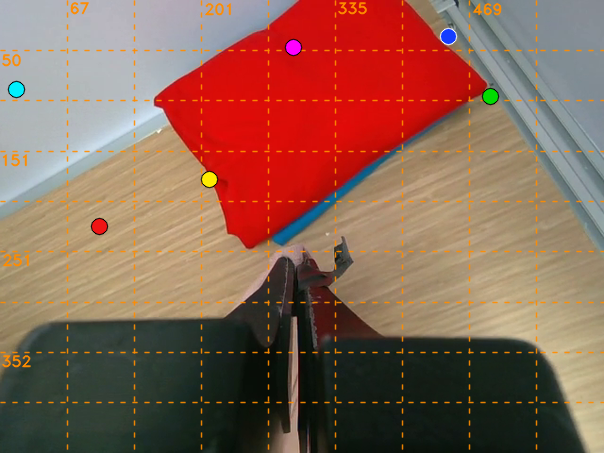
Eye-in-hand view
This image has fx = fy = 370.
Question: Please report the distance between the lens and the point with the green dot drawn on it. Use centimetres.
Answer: 32 cm

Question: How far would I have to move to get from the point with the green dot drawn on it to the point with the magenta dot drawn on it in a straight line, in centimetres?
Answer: 18 cm

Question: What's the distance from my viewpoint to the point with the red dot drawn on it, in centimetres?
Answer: 44 cm

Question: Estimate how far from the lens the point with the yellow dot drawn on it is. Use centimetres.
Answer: 40 cm

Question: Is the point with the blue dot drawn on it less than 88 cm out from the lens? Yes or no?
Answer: yes

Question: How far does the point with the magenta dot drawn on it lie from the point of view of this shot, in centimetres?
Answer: 35 cm

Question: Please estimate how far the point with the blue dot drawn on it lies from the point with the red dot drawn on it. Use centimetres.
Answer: 43 cm

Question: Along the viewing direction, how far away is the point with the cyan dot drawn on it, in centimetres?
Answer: 38 cm

